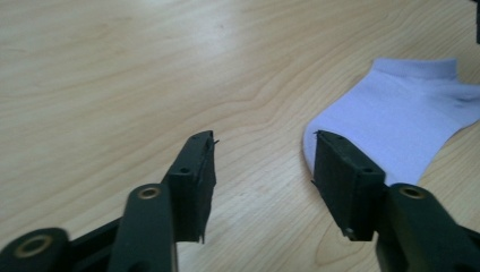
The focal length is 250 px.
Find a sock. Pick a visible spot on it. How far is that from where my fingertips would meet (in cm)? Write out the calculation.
Where the fingertips would meet: pixel (261, 152), depth ≈ 11.4 cm
Sock: pixel (409, 104), depth ≈ 21.0 cm
Forward = object depth - fingertip depth = 21.0 - 11.4 = 9.6 cm
Right of the fingertips ≈ 13.6 cm
Down from the fingertips ≈ -3.4 cm
Distance = √(forward² + right² + down²) = √(9.6² + 13.6² + (-3.4)²) = 17.0 cm
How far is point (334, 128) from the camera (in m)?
0.190
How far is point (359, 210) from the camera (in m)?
0.075
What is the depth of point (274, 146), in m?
0.181
